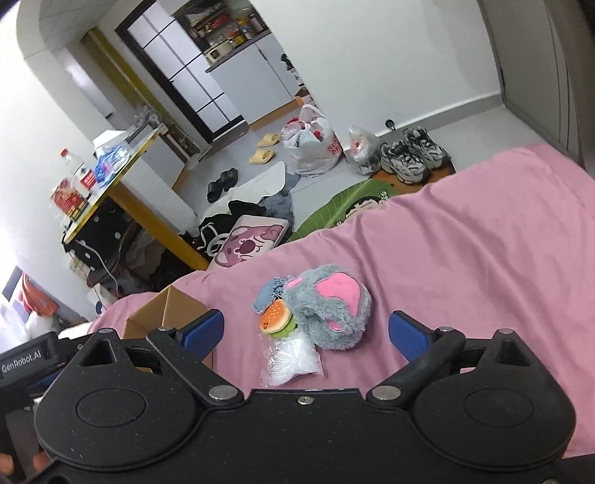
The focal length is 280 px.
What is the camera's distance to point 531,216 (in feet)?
0.787

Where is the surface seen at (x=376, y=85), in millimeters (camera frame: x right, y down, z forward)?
(315, -716, 1050)

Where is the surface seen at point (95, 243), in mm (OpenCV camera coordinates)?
(-1057, -18, 1099)

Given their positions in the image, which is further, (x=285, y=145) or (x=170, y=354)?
(x=285, y=145)

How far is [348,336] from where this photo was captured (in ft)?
0.860

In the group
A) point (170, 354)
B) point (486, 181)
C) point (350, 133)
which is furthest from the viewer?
point (350, 133)

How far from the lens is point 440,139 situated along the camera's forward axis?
109.6cm

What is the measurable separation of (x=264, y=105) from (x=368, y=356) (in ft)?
7.903

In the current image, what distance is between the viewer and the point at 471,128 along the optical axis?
1.029 meters

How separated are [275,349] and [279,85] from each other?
7.562 ft

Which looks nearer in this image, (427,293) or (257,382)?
(427,293)

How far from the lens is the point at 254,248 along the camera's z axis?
1118 millimetres

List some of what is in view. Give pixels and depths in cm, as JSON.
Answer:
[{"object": "hamburger plush", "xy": [277, 319], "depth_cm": 32.7}]

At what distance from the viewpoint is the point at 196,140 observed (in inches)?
111.35

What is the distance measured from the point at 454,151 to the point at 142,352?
4.076ft

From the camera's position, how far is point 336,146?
1.283 meters

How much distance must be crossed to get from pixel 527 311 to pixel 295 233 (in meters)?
1.030

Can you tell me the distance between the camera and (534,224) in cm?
23.3
